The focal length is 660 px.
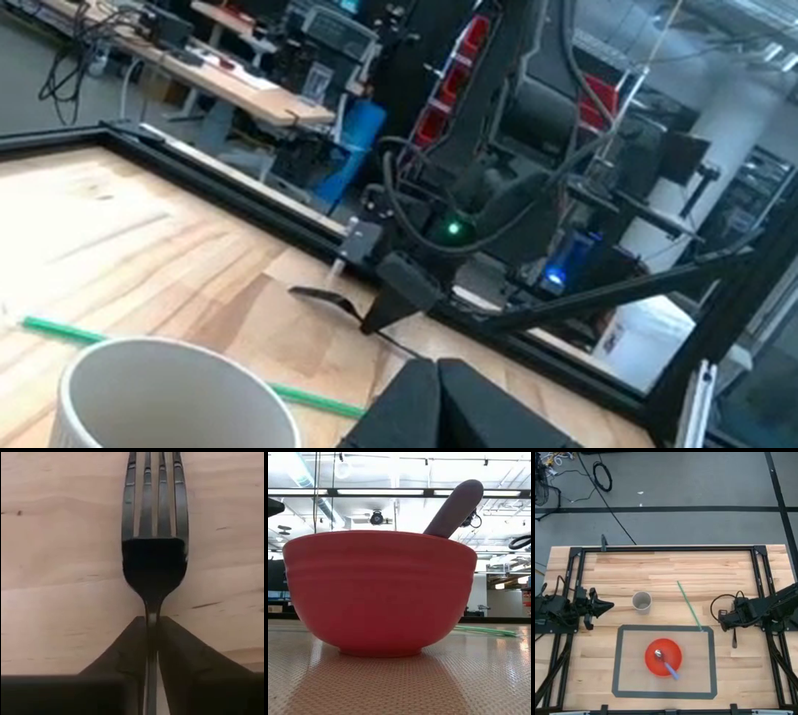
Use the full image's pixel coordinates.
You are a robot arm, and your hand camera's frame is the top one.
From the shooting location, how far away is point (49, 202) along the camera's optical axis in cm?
57.0

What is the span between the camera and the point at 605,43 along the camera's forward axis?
4.20 meters

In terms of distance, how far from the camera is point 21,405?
13.06 inches

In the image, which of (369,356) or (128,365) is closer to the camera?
(128,365)

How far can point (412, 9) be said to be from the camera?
13.702ft

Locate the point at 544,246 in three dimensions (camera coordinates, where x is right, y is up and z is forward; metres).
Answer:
(0.116, -0.020, 0.532)

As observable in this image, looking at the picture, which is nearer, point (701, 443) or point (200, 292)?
point (200, 292)

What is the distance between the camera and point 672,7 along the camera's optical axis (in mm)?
4192

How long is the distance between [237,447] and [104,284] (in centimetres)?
28.9

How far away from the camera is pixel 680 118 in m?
4.22

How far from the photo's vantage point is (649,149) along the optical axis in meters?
3.67

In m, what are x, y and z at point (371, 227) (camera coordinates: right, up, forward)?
(-0.033, -0.005, 0.783)

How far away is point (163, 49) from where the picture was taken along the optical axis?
2127mm

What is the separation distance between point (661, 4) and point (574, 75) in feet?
13.31

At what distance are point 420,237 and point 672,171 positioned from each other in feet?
11.05

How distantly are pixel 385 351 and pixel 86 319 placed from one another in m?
0.28

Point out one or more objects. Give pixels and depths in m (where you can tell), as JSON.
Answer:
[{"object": "green straw", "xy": [78, 337]}, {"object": "white cup", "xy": [182, 434], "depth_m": 0.251}]

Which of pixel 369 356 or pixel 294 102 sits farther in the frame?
pixel 294 102
